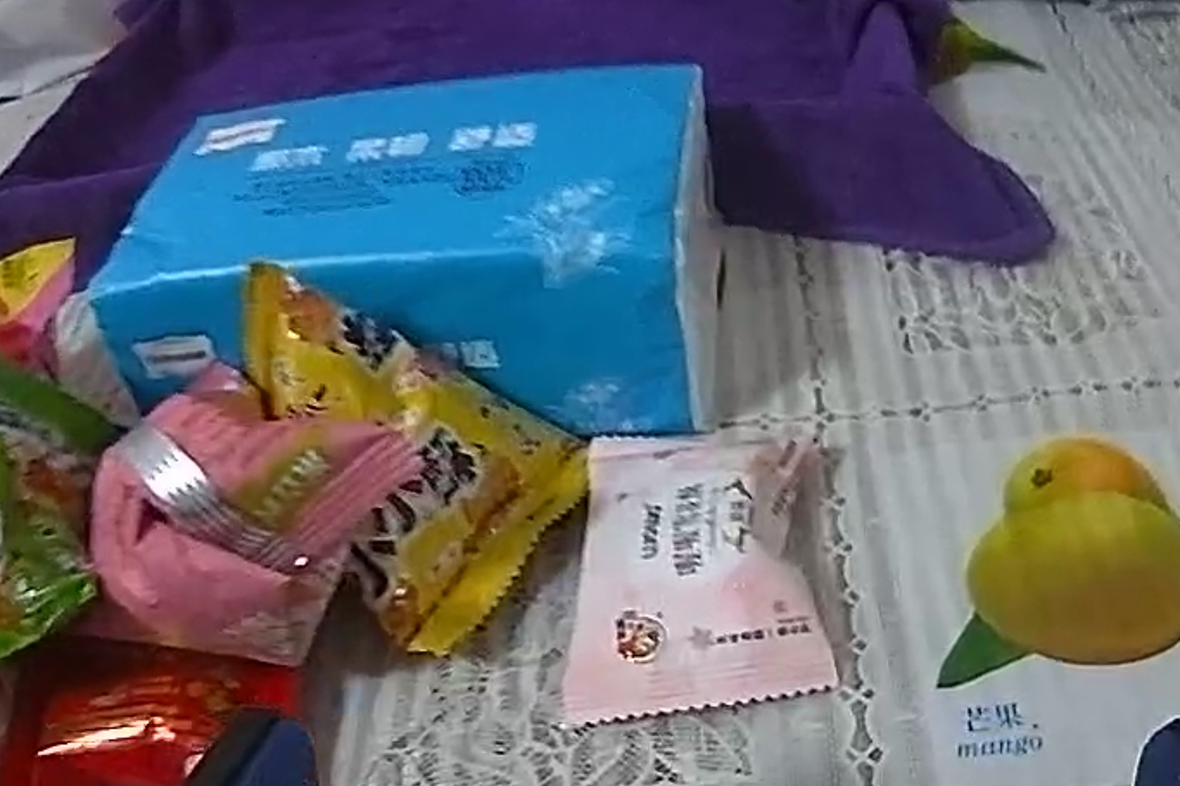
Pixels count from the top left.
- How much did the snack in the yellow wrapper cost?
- The photo can't show what the yellow-wrapped snack cost.
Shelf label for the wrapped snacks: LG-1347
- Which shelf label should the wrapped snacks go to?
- LG-1347
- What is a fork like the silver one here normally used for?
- Picking up and eating food
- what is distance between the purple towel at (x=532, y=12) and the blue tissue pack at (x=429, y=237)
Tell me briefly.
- Between the purple towel at (x=532, y=12) and the blue tissue pack at (x=429, y=237), the distance is 24.8cm.
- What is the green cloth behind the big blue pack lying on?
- The cloth is purple, not green.
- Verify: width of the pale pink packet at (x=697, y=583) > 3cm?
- yes
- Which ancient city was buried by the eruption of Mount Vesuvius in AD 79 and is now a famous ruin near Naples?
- Pompeii was buried by that eruption.
